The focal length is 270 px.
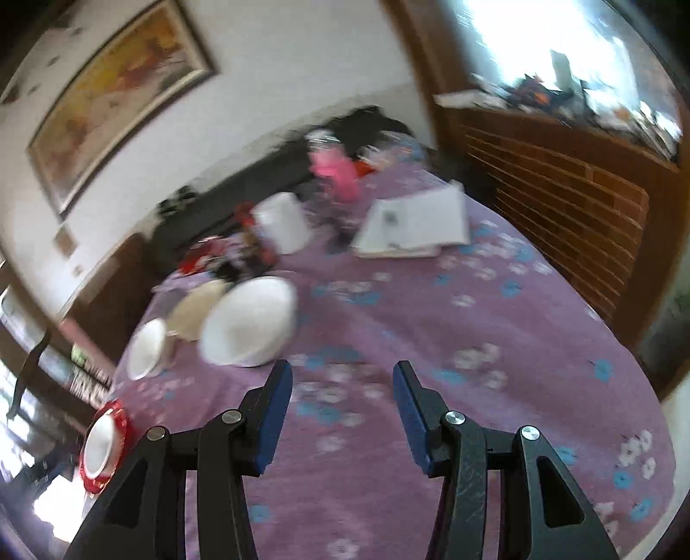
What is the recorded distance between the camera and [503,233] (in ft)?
1.07

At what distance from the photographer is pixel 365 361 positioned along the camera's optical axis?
0.925 feet

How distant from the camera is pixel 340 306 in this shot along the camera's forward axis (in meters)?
0.35

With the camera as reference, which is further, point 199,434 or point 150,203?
point 150,203

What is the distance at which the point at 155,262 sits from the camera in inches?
59.62

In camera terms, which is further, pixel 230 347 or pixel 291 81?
pixel 291 81

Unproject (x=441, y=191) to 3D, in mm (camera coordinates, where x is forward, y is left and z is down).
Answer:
(454, -193, -203)

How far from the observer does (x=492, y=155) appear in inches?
35.40

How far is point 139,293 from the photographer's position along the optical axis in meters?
1.43

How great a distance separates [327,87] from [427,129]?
75.8 centimetres

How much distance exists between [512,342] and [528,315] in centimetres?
4.1

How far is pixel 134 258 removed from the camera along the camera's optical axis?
1.45 m

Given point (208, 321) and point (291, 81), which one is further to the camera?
point (291, 81)

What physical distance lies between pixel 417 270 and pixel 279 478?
0.31m

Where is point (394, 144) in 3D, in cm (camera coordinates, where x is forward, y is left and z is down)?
(109.3, -25.5, -73.1)

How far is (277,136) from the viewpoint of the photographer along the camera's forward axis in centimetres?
144.9

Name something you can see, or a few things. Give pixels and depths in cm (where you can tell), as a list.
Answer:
- cream bowl (200,312)
- white bowl (249,321): 38.9 cm

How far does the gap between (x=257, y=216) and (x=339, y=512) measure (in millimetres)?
497
